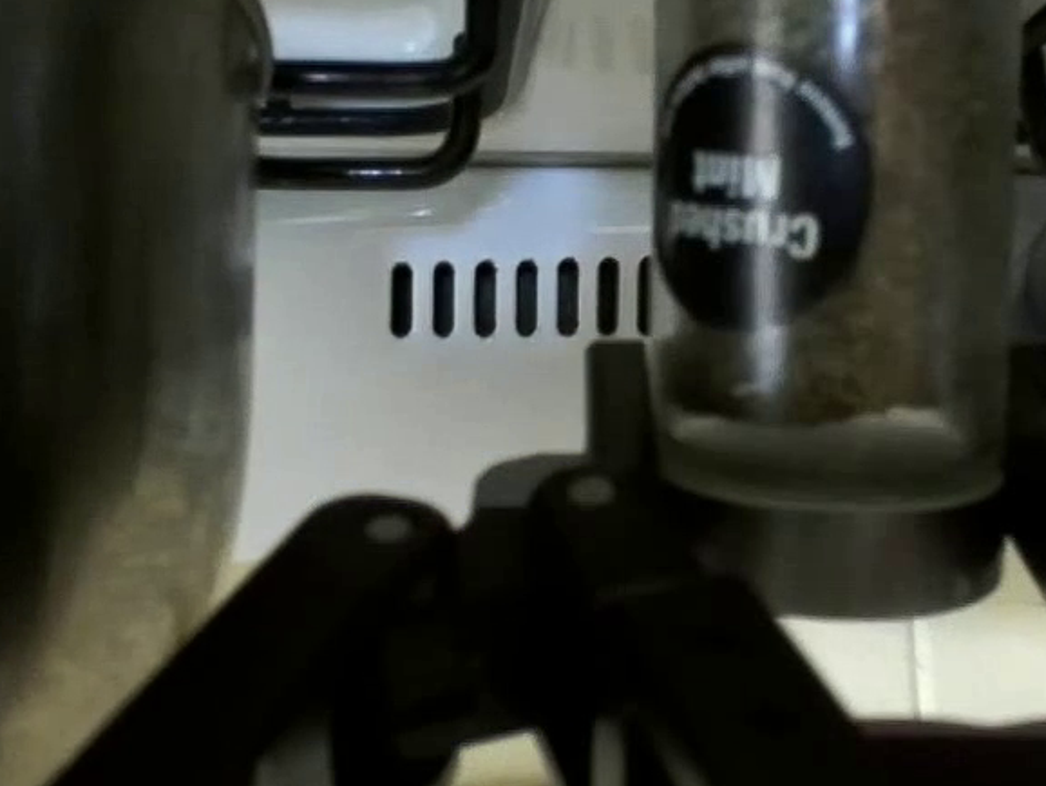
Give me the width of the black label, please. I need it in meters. The width of the black label is 0.023 m.
